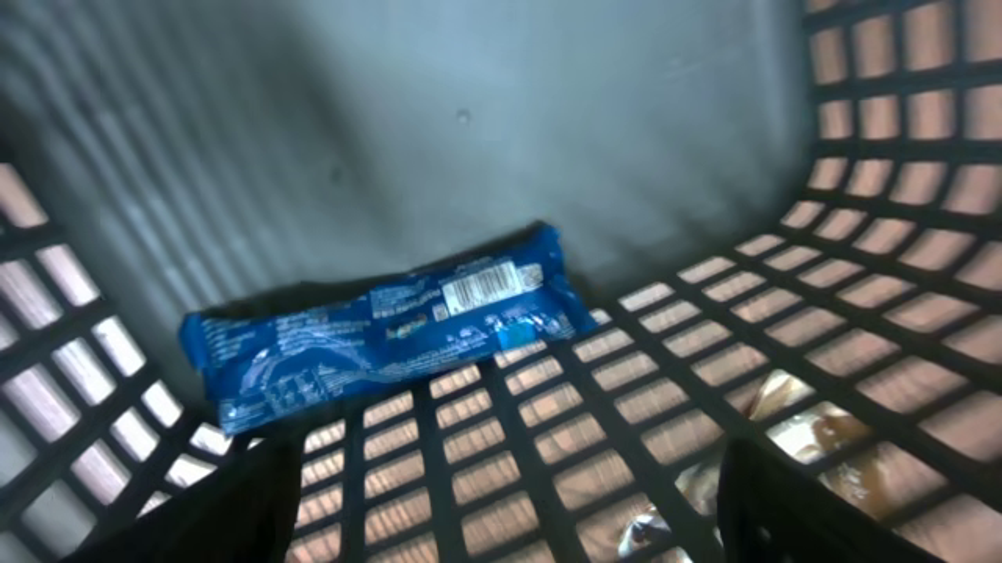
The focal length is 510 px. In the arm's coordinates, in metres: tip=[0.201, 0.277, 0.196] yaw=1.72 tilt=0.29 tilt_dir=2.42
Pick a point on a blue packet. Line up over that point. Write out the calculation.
Blue packet: pixel (432, 321)
Going straight down, the gripper lands at: (424, 257)
Offset right in the image ≈ 0.001 m
Offset up in the image ≈ -0.025 m
Image right, in the arm's axes = (cos(yaw), sin(yaw)) = (cos(1.72), sin(1.72)) = (-0.149, 0.989)
Image up, in the arm's axes = (-sin(yaw), cos(yaw)) = (-0.989, -0.149)
Move = offset right × image right + offset up × image up = 0.001 × (-0.149, 0.989) + (-0.025) × (-0.989, -0.149) = (0.025, 0.005) m
Goal = tip + move = (0.201, 0.277) + (0.025, 0.005) = (0.226, 0.282) m
Length of the move = √(0.025² + 0.005²) = 0.025 m
Lined up before moving (within 0.02 m)? 0.025 ≥ 0.02, so no
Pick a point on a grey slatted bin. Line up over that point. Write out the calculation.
Grey slatted bin: pixel (498, 463)
Going straight down, the gripper lands at: (424, 257)
Offset right in the image ≈ 0.020 m
Offset up in the image ≈ -0.065 m
Image right, in the arm's axes = (cos(yaw), sin(yaw)) = (cos(1.72), sin(1.72)) = (-0.149, 0.989)
Image up, in the arm's axes = (-sin(yaw), cos(yaw)) = (-0.989, -0.149)
Move = offset right × image right + offset up × image up = 0.020 × (-0.149, 0.989) + (-0.065) × (-0.989, -0.149) = (0.061, 0.029) m
Goal = tip + move = (0.201, 0.277) + (0.061, 0.029) = (0.262, 0.306) m
Length of the move = √(0.061² + 0.029²) = 0.068 m
Lined up before moving (within 0.02 m)? 0.068 ≥ 0.02, so no
